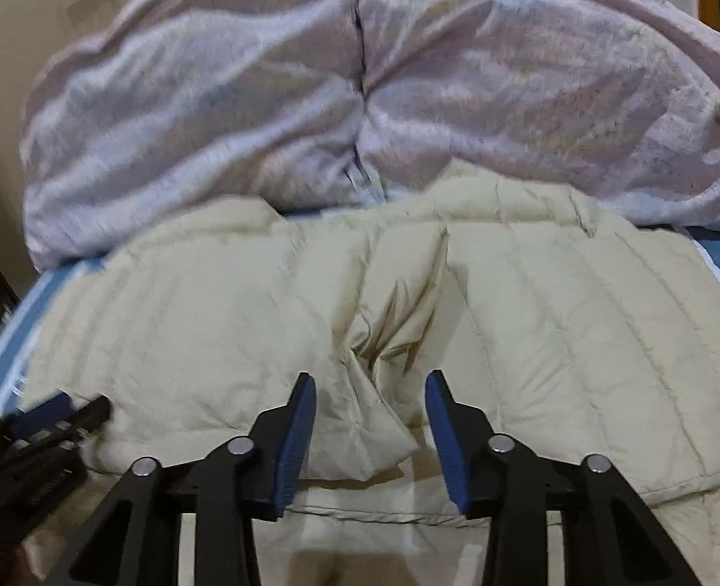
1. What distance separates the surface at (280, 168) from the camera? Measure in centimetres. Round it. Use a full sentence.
Seen from the camera, the surface at (280, 168) lies at a depth of 31 cm.
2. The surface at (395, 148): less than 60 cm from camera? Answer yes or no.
yes
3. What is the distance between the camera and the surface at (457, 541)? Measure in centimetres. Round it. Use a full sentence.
Looking through the camera, the surface at (457, 541) is about 10 cm away.
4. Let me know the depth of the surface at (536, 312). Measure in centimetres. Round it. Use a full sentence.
Relative to the camera, the surface at (536, 312) sits at a depth of 18 cm.
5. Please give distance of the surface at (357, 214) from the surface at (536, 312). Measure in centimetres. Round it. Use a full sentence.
From the surface at (357, 214) to the surface at (536, 312) it is 16 cm.
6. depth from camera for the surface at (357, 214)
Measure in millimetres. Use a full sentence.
The distance between the lens and the surface at (357, 214) is 276 mm.
